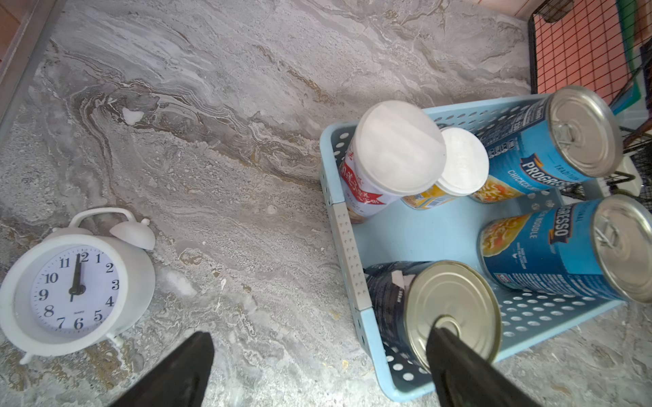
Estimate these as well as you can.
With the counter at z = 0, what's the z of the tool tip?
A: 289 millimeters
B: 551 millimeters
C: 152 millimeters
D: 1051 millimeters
C

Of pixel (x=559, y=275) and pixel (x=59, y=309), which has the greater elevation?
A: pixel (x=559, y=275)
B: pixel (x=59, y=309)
A

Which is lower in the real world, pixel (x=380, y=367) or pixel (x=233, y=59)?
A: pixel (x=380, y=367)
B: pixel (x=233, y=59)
B

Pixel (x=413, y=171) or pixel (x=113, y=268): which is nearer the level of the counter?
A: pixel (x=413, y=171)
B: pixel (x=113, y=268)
B

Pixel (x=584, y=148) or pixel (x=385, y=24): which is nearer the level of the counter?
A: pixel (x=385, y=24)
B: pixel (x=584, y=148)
A

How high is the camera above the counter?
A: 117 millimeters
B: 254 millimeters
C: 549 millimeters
B

